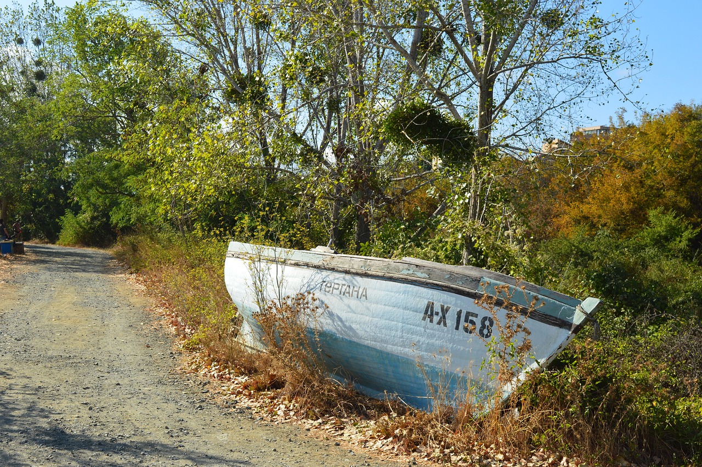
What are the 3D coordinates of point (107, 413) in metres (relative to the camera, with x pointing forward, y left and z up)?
(6.04, 2.52, -1.86)

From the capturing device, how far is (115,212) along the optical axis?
98.9 ft

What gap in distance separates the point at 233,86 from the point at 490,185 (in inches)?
343

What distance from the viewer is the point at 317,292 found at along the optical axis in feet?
23.0

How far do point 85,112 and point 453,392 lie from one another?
28.8 metres

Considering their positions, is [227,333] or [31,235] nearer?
[227,333]

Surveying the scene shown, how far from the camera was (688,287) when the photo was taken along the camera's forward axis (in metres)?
13.4

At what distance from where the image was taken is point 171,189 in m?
12.3

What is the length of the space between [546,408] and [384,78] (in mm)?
7796

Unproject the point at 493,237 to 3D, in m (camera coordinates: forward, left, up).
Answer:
(7.93, -1.93, -0.06)

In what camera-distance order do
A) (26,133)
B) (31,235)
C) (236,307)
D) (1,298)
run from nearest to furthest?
(236,307), (1,298), (26,133), (31,235)

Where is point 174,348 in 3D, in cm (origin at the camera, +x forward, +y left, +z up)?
(958, 290, -189)

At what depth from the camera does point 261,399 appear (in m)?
6.75

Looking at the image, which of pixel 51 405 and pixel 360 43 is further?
pixel 360 43

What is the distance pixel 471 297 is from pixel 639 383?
65.9 inches

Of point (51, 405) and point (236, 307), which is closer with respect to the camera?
point (51, 405)

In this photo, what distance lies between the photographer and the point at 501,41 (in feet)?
32.2

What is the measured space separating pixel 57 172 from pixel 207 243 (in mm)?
24002

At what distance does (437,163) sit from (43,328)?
7844mm

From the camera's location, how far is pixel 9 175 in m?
25.2

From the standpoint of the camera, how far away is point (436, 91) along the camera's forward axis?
9.40m

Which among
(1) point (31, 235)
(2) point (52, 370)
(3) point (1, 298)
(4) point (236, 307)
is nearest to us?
(2) point (52, 370)

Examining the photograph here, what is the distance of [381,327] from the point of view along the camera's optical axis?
6.27 m
